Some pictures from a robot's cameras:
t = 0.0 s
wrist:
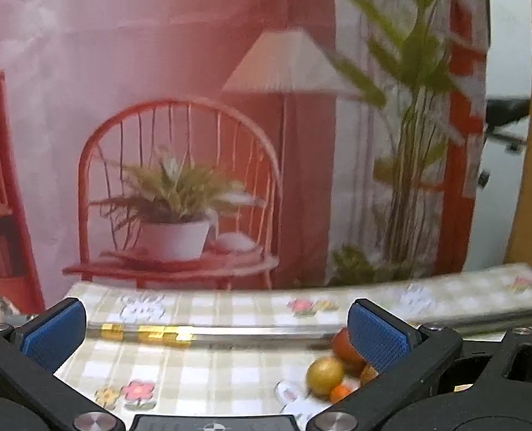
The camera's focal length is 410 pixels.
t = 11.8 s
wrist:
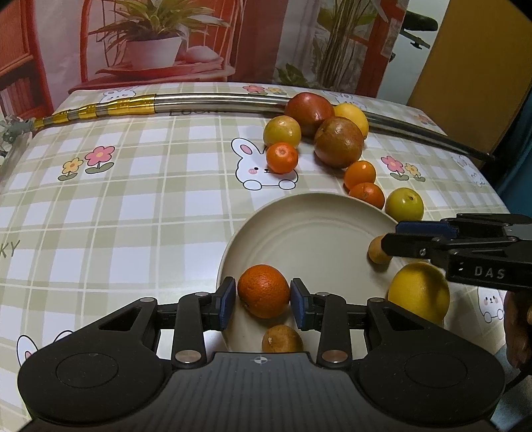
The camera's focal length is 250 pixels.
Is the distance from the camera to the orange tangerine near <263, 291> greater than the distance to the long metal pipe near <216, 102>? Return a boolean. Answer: false
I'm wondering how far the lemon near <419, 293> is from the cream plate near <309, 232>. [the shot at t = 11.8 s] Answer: Looks like 106 millimetres.
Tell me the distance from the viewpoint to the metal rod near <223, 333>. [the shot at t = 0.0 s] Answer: 537 millimetres or so.
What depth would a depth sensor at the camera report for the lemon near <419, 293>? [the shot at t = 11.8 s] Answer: It's about 146 millimetres away.
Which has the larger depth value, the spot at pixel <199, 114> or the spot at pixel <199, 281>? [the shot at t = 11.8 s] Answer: I'd go with the spot at pixel <199, 114>.
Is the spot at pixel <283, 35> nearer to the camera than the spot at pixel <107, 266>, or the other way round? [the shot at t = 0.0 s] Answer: Going with the spot at pixel <283, 35>.
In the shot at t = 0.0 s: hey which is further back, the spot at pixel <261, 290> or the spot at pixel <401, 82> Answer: The spot at pixel <261, 290> is more distant.
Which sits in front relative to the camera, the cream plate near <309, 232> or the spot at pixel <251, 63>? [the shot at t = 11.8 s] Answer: That would be the cream plate near <309, 232>.
